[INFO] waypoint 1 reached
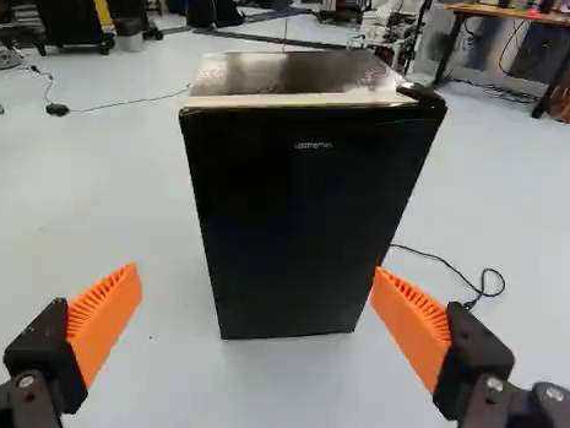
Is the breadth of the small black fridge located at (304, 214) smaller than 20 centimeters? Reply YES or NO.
NO

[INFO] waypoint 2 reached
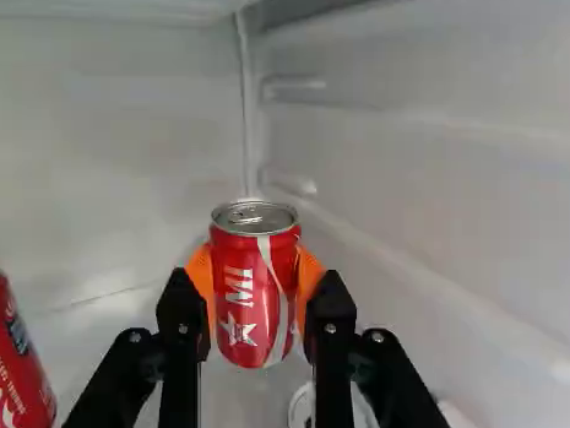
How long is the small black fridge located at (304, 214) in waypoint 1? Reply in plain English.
Looks like 87.8 centimeters.

